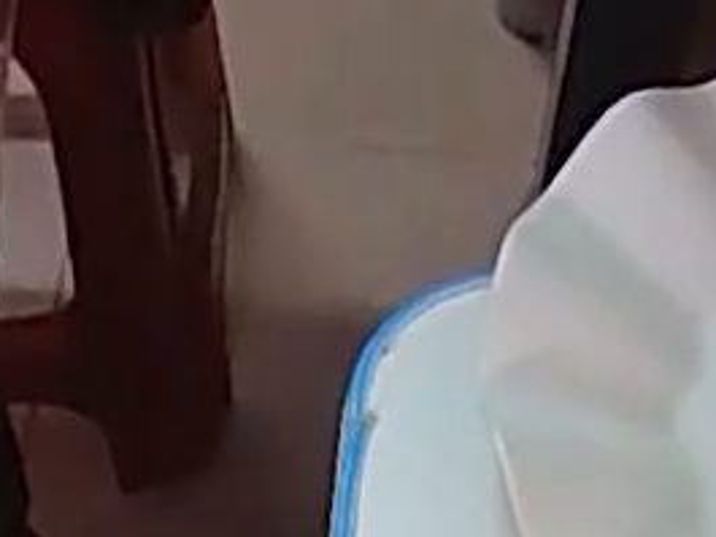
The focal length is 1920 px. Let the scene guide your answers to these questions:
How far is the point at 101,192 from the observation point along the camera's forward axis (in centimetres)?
104.4

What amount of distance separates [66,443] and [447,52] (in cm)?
68.6

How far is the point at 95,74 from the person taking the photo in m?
0.944

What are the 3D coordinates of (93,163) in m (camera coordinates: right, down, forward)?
(-0.138, -0.055, 1.018)

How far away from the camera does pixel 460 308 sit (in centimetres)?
39.5

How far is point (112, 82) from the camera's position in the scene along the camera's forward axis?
95.1cm

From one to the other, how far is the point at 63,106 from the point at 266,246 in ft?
1.087

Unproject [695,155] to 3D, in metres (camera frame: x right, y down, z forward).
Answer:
(0.073, -0.025, 0.416)

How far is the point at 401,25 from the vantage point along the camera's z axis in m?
1.657

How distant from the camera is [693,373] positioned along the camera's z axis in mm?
390

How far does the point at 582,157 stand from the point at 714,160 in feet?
0.106

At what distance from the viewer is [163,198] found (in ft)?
3.534

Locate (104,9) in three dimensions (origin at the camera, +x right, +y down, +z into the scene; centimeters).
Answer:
(-11.6, -11.9, 89.7)

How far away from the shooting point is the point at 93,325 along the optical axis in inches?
45.44

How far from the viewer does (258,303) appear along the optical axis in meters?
1.283
